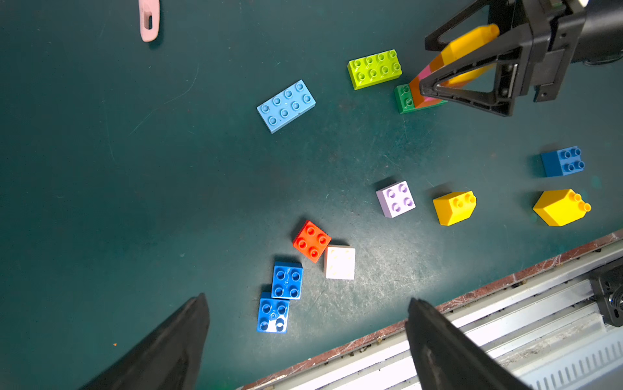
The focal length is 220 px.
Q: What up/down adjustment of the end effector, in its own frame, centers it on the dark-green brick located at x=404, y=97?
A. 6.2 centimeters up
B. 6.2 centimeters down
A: A
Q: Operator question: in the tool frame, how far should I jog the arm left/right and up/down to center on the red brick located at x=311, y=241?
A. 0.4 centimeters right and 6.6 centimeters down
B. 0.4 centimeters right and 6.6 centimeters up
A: A
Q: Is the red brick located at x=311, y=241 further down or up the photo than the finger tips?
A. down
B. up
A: B
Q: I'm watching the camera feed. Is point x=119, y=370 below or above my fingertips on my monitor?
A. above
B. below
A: B
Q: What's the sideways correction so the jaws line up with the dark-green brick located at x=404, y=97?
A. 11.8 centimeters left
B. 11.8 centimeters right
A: B
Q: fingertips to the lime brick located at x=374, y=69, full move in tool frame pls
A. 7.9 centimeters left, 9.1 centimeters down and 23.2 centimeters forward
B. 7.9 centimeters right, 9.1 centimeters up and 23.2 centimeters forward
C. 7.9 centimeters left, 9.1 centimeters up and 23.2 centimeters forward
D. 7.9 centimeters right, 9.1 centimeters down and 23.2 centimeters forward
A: B
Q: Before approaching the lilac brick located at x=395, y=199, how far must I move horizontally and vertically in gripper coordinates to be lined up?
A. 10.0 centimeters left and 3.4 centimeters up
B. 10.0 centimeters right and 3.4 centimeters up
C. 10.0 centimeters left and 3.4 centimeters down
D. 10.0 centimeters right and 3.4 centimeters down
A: D
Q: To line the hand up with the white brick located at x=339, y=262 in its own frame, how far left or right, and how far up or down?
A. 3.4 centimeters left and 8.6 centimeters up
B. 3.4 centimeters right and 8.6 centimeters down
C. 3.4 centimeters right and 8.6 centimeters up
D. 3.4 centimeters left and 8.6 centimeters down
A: B
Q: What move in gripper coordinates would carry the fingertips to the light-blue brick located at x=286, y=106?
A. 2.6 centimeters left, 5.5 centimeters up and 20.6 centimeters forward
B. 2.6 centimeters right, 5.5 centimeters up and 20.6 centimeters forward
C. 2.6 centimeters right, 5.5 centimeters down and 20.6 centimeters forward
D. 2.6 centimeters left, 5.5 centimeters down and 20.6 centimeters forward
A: A
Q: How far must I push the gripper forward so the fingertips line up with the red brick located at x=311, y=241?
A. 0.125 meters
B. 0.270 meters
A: A
